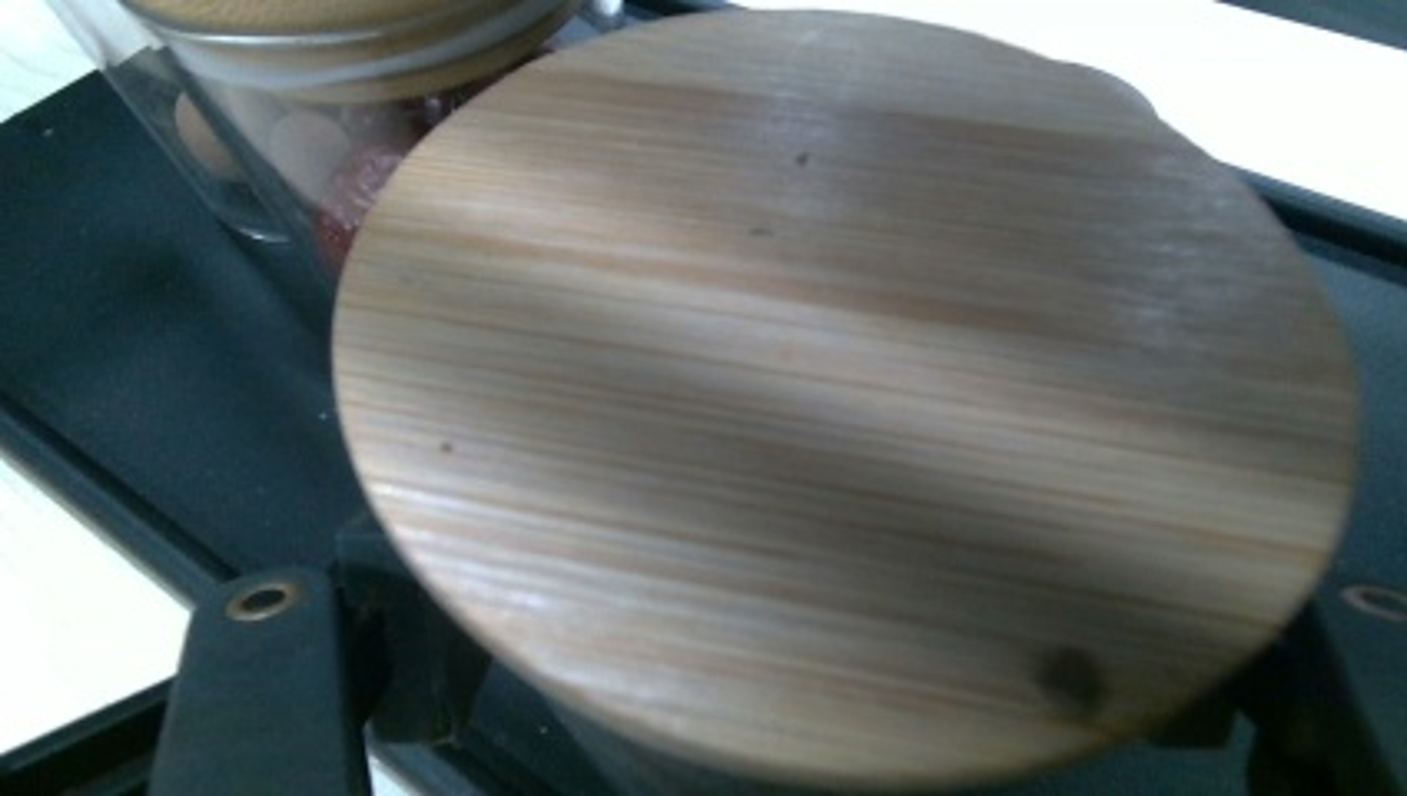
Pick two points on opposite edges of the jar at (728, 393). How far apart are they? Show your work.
Real size ≈ 6.0 cm
Edge pixels: (338, 373), (1355, 427)
Apparent size = sqrt((1355 - 338)^2 + (427 - 373)^2) = 1018 px
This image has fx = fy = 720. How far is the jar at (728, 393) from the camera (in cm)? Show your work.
Distance = focal length * real size / apparent size = 720 * 6.0 / 1018 = 4.2 cm
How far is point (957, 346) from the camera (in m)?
0.045
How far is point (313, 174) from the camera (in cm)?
10.1
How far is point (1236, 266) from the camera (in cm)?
4.8
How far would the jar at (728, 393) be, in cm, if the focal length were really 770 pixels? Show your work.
Distance = focal length * real size / apparent size = 770 * 6.0 / 1018 = 4.5 cm
